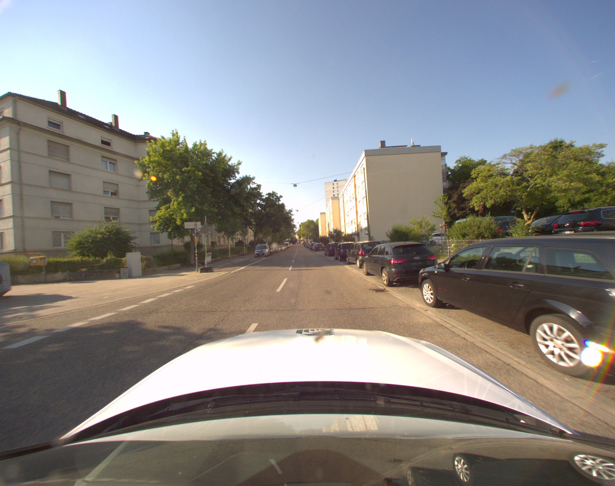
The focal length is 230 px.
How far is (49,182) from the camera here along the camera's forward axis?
22.7 meters

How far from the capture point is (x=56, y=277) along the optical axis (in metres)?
12.6

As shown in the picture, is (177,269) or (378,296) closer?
(378,296)

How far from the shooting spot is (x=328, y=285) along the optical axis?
8.55m

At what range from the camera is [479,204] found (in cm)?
1228

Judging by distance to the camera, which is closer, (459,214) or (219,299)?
(219,299)

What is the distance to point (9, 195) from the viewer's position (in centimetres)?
2072

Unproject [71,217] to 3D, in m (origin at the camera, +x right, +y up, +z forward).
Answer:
(-25.34, 2.54, 24.29)

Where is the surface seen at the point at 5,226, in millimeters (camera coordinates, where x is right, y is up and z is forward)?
(-27999, 1366, 21002)

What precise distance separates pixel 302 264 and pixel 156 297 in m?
11.3

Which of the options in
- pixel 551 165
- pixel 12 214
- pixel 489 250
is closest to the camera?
pixel 489 250

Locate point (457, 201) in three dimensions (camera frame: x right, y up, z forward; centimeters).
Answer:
(2211, 605, 3492)

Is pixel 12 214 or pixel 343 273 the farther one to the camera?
pixel 12 214

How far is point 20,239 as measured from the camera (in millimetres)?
20708

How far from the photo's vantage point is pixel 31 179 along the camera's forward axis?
70.8ft

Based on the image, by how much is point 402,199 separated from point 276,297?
35.5 meters

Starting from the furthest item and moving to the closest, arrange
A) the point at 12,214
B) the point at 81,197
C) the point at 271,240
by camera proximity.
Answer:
the point at 271,240 → the point at 81,197 → the point at 12,214

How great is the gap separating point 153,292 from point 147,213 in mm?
27985

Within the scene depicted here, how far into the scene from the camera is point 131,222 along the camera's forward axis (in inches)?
1171

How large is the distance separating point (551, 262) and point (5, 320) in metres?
11.2

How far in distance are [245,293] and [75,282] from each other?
11.6m

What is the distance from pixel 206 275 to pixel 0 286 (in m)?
7.16

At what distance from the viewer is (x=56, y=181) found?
76.5ft
